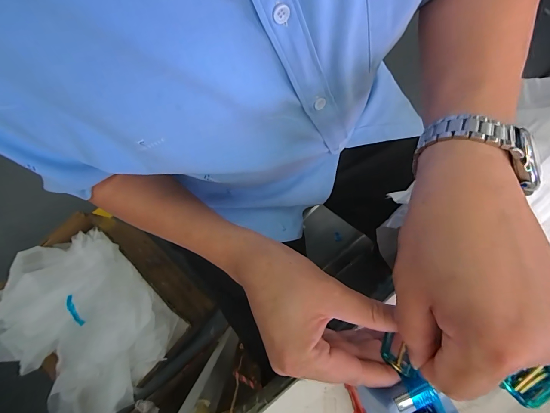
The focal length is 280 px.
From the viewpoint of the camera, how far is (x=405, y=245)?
187mm

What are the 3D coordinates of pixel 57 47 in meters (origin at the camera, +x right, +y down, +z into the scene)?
(-0.123, -0.090, 0.156)

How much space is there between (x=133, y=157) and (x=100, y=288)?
1.815 ft

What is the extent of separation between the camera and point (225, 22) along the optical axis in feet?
0.601

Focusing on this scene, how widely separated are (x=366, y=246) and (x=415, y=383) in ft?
2.509

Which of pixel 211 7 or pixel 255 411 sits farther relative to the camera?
pixel 255 411

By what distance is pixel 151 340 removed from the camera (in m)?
0.657

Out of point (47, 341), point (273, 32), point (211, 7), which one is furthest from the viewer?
point (47, 341)

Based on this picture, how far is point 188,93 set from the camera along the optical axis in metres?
0.200

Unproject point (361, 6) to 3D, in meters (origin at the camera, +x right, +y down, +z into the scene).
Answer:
(0.056, -0.130, 0.191)

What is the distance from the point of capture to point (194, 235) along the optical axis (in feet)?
0.890

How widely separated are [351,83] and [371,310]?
18.9 cm

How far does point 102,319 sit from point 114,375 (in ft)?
0.431

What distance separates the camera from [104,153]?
8.83 inches

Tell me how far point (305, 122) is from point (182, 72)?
12.5 cm

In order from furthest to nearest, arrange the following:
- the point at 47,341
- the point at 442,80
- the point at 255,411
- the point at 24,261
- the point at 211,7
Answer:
the point at 24,261 → the point at 47,341 → the point at 255,411 → the point at 442,80 → the point at 211,7

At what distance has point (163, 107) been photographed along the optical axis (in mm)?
199

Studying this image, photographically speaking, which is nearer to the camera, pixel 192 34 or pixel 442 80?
pixel 192 34

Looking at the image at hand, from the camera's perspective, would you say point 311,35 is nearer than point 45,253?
Yes

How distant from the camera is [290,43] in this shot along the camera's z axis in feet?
0.668

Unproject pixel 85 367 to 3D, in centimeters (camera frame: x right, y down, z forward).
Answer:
(-42.7, 36.4, 60.8)

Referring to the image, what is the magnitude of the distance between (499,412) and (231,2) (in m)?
0.447

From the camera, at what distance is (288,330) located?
205 millimetres
